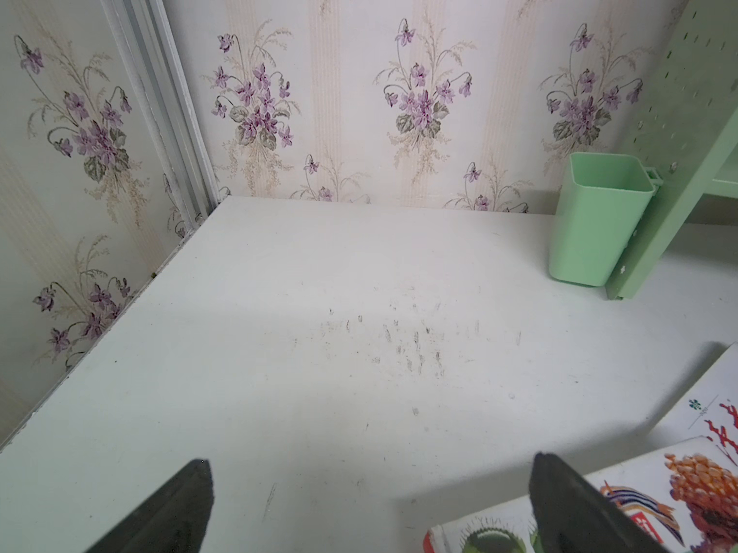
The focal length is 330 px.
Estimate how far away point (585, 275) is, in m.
0.330
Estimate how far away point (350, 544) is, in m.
0.184
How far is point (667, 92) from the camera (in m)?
0.321
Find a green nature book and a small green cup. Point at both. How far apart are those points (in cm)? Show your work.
Green nature book: at (696, 505), depth: about 17.0 cm
Small green cup: at (589, 209), depth: about 29.0 cm
Offset in the image plane: about 17.2 cm
Depth offset = 29.0 - 17.0 = 12.0 cm
Total distance = sqrt(offset in the image plane^2 + depth offset^2) = sqrt(17.2^2 + 12.0^2) = 21.0 cm
